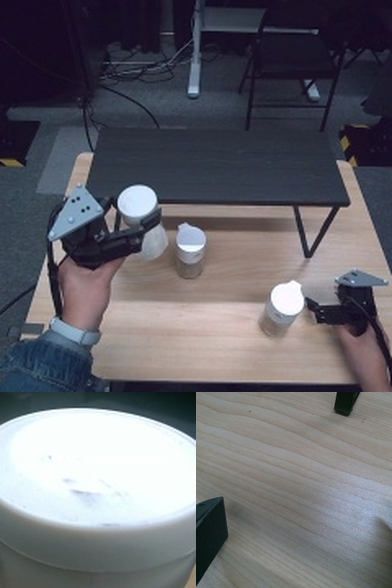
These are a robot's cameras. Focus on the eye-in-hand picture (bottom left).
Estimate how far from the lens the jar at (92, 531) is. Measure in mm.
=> approximately 60 mm
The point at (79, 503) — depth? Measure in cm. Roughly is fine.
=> approximately 6 cm
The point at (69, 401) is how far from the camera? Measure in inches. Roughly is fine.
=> approximately 56 in
